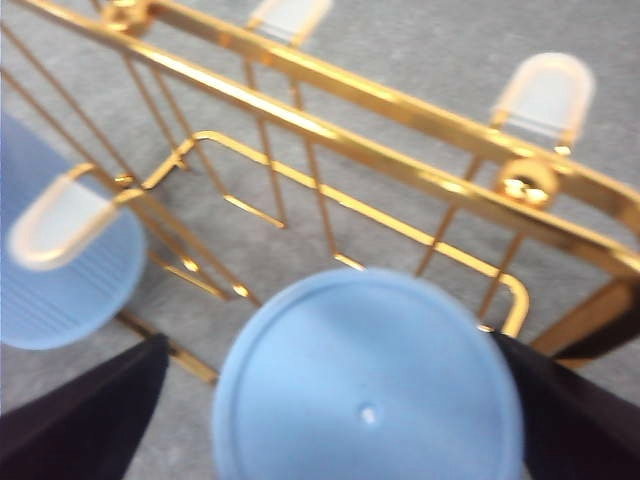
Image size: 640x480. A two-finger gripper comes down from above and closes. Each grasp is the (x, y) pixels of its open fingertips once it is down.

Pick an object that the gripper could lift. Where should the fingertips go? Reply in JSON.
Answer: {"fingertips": [[139, 125], [175, 107]]}

